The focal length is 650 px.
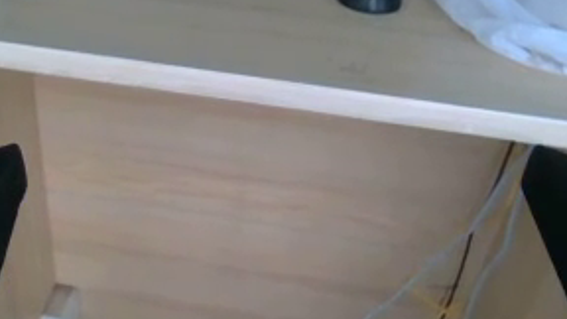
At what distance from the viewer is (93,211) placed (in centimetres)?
110.1

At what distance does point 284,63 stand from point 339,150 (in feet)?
1.94

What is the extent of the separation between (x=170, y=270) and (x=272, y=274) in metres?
0.19

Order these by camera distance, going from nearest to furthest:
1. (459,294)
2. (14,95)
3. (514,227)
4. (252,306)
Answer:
1. (14,95)
2. (514,227)
3. (459,294)
4. (252,306)

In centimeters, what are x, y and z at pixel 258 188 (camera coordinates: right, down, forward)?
(-4.0, 5.0, 106.0)

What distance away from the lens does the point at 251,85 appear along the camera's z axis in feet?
1.34

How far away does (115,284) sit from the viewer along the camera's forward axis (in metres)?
1.20

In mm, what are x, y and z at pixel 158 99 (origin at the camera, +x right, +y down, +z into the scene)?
(-187, -88, 973)

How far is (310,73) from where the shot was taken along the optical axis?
42.1 cm

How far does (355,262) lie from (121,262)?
1.387 ft

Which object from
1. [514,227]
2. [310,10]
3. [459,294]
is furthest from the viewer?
[459,294]

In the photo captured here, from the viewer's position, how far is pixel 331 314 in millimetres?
1209

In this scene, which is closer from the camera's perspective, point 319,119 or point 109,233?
point 319,119

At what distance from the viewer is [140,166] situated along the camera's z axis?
104.2 cm

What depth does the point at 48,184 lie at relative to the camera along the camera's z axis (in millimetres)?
1070

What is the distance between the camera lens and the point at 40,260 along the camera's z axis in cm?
109.8

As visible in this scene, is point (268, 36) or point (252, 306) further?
point (252, 306)

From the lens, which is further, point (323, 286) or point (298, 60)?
point (323, 286)

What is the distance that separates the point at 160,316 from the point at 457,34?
91.9cm

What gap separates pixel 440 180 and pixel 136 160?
47.7 centimetres

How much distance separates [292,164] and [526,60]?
0.58 metres

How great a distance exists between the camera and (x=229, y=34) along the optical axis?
0.46m

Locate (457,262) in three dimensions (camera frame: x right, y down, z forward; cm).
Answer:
(28.8, 17.4, 109.4)
